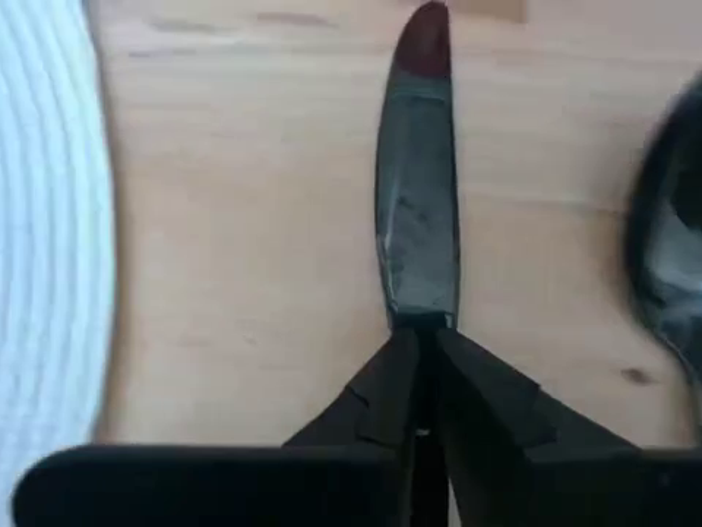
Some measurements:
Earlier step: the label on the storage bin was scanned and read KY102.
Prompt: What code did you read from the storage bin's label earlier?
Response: KY102

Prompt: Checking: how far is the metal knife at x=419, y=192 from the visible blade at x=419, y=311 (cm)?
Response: 3

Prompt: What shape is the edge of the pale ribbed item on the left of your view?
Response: Its visible edge is curved, like part of a circle or an oval.

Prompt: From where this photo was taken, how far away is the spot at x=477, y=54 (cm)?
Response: 13

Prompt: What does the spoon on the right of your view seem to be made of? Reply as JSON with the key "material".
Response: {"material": "metal"}

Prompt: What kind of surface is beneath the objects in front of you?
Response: A light wooden surface

